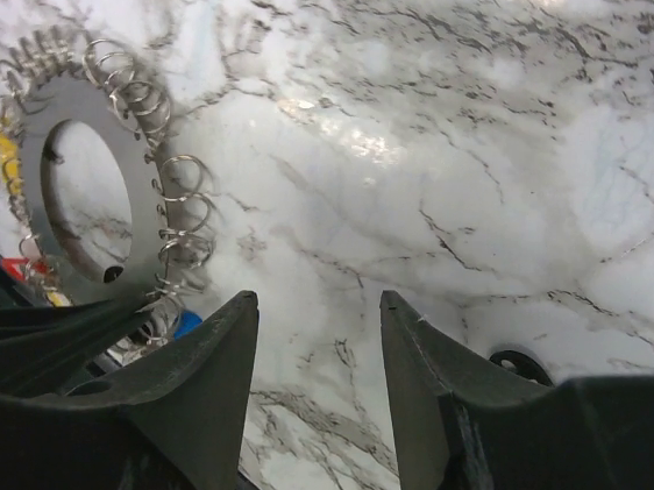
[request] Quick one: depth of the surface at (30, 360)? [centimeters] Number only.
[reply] 16.3
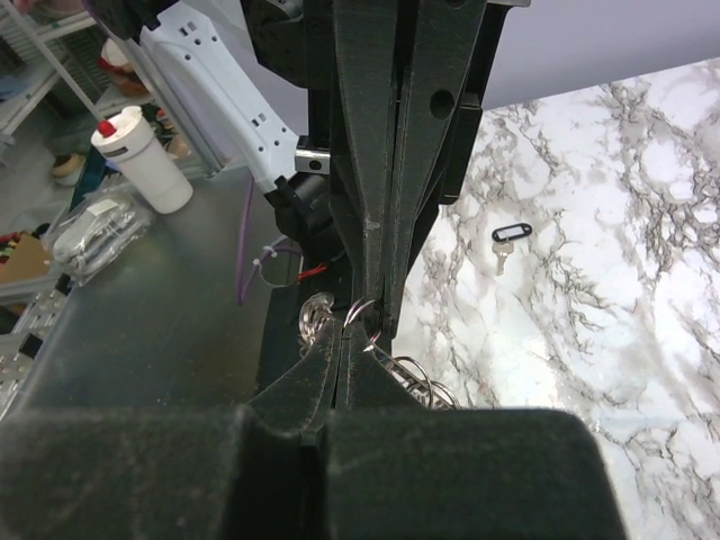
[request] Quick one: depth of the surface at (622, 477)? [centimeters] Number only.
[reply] 35.8
